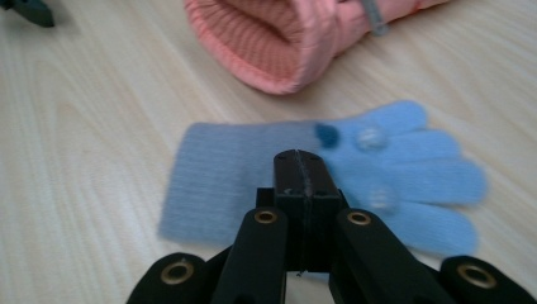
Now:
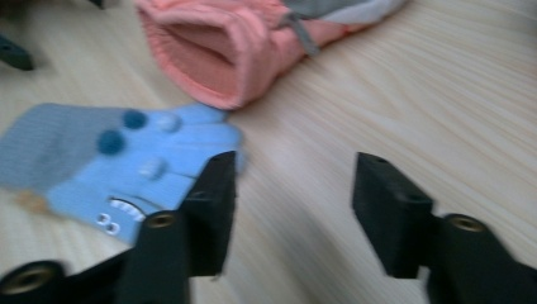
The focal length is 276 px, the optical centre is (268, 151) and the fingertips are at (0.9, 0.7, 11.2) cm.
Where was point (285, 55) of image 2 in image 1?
[348, 33]
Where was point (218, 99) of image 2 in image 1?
[266, 81]
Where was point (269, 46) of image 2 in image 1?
[334, 22]
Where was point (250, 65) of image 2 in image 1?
[313, 44]
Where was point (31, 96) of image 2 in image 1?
[52, 58]
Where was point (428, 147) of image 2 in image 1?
[505, 157]
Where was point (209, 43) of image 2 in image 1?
[261, 13]
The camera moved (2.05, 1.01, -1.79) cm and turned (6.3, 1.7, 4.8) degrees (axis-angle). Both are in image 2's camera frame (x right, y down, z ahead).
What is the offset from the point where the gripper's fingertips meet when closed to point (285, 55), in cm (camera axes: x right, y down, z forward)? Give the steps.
In image 1: (348, 33)
Lens distortion: small
Corrected for the turn = (348, 33) rotated by (-6.3, -1.7, -4.8) degrees = (328, 63)
Parallax in x = 328 - 285 = 43 px
Pixels from centre = 328 - 268 = 60 px
Depth = (focal length * move right - pixels from centre * move ahead) / parallax = (276 * 2.05 - 60 * (-1.79)) / 43 = (565.8 - (-107.4)) / 43 = 673.2 / 43 = 15.7 cm
Right of the camera = (x - centre x) * depth / focal length = (285 - 268) * 15.7 / 276 = 1.0 cm
Down from the camera = (y - centre y) * depth / focal length = (55 - 151) * 15.7 / 276 = -5.5 cm
From the fingertips = (right, down, depth) - fingertips = (1.0, -5.5, 15.7) - (0.9, 0.7, 11.2) = (0.1, -6.2, 4.5) cm
Between the fingers? no
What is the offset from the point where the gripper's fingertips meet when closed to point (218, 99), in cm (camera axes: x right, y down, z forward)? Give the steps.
In image 1: (266, 81)
Lens distortion: small
Corrected for the turn = (266, 81) rotated by (-6.3, -1.7, -4.8) degrees = (253, 113)
Parallax in x = 253 - 218 = 35 px
Pixels from centre = 253 - 268 = -15 px
Depth = (focal length * move right - pixels from centre * move ahead) / parallax = (276 * 2.05 - (-15) * (-1.79)) / 35 = (565.8 - 26.85) / 35 = 538.95 / 35 = 15.4 cm
Right of the camera = (x - centre x) * depth / focal length = (218 - 268) * 15.4 / 276 = -2.8 cm
Down from the camera = (y - centre y) * depth / focal length = (99 - 151) * 15.4 / 276 = -2.9 cm
From the fingertips = (right, down, depth) - fingertips = (-2.8, -2.9, 15.4) - (0.9, 0.7, 11.2) = (-3.7, -3.6, 4.2) cm
Between the fingers? no
